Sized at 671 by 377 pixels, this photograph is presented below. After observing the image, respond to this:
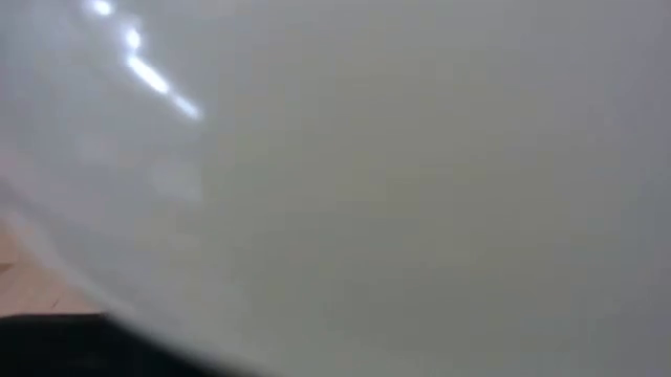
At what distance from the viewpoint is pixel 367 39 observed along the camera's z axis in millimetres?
71
